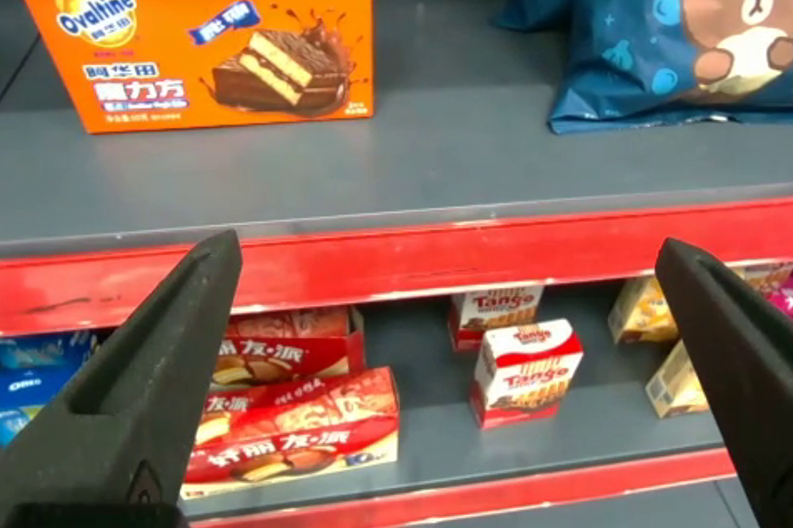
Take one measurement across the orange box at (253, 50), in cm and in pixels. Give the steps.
Actual span ≈ 18.3 cm
Endpoints: (49, 50), (372, 50)
Span in the image = 372 - 49 = 323 px
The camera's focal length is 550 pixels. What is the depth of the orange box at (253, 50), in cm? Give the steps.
Depth = focal length · actual span / span in the image = 550 · 18.3 / 323 = 31.2 cm
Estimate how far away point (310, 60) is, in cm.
34.2
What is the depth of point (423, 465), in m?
0.645
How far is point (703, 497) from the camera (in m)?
0.795
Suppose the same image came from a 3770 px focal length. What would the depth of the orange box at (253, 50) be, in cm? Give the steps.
Depth = focal length · actual span / span in the image = 3770 · 18.3 / 323 = 213.6 cm
